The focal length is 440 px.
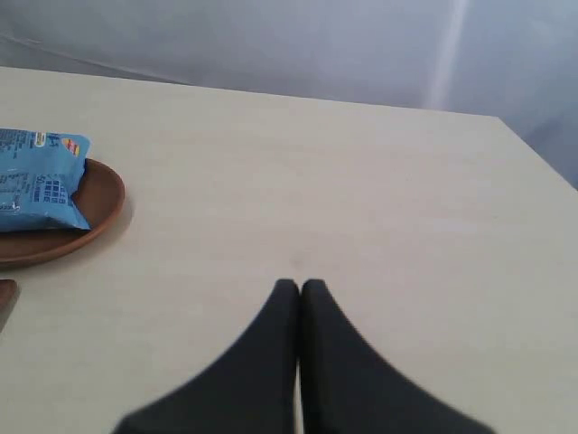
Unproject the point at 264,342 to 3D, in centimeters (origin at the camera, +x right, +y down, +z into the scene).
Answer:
(-0.4, 2.7, 8.3)

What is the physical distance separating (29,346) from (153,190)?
18.7 cm

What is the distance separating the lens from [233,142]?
0.53 m

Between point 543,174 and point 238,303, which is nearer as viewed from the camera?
point 238,303

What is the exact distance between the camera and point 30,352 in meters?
0.28

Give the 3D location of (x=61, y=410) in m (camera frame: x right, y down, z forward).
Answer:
(-0.128, 0.120, 0.254)

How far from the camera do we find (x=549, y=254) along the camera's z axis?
43.7cm

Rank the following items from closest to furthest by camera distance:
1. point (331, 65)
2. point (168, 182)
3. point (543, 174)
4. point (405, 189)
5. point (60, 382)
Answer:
point (60, 382), point (168, 182), point (405, 189), point (543, 174), point (331, 65)

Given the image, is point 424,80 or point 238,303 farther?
point 424,80

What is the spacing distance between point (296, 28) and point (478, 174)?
1.646 ft

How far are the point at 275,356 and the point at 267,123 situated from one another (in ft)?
1.73

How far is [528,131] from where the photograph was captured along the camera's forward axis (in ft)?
3.19

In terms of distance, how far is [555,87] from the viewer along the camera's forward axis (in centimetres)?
92.1

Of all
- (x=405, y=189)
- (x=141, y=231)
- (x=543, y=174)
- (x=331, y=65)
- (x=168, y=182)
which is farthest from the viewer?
(x=331, y=65)

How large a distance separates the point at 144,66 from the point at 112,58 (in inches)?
2.47

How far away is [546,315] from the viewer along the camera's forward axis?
1.215ft

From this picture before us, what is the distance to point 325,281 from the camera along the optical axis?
0.37 m

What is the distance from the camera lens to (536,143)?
98.9 centimetres

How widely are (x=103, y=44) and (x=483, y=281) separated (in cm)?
83.7

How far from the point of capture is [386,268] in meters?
0.39

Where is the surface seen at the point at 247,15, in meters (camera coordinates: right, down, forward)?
(-0.081, -0.356, 0.873)

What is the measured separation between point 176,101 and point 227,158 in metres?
0.16
